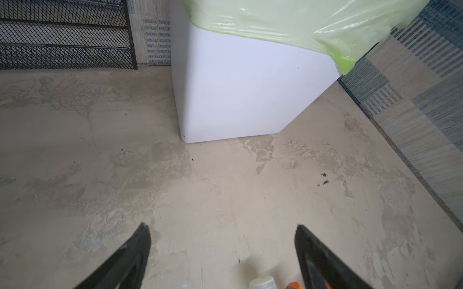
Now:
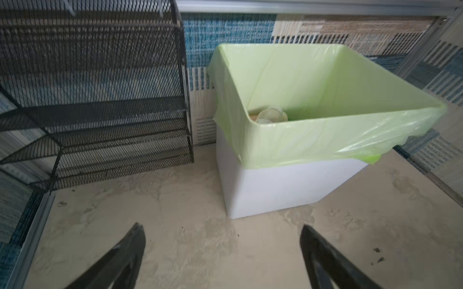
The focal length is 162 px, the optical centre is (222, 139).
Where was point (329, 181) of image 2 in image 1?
[297, 98]
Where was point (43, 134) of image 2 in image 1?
out of view
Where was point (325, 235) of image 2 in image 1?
[282, 162]
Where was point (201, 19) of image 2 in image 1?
out of view
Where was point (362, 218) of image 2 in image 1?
[316, 149]
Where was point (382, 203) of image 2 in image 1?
[333, 138]
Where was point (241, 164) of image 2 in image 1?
[191, 18]
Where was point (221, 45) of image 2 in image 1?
out of view
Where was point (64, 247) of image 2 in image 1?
out of view
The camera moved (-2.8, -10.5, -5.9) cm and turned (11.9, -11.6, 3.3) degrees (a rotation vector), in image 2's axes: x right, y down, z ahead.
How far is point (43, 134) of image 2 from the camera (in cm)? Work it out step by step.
Same point in image 1: out of view, so can't triangulate
Depth ≈ 38.0 cm
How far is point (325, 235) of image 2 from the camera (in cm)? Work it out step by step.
Same point in image 1: (282, 162)
Lens distortion: small, but non-square pixels can throw off triangulation
Depth ≈ 40.2 cm
